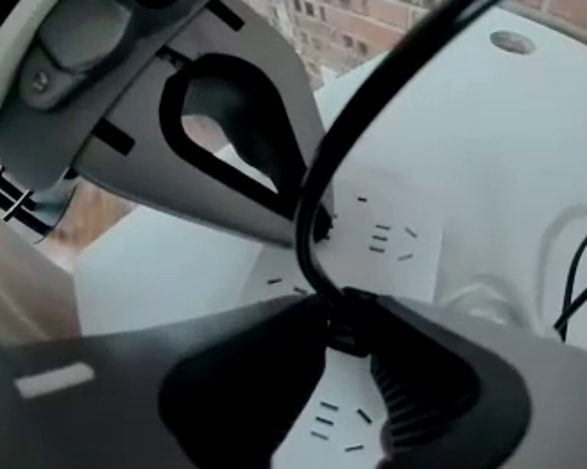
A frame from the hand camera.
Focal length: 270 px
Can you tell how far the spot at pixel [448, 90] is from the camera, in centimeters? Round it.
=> approximately 19 centimeters
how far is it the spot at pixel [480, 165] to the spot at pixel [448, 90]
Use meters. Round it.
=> approximately 0.09 meters
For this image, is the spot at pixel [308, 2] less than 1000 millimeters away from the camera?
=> yes
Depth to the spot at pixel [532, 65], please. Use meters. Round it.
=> approximately 0.17 meters
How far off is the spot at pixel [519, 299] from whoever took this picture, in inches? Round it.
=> approximately 5 inches
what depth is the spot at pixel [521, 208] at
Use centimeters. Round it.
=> approximately 14 centimeters
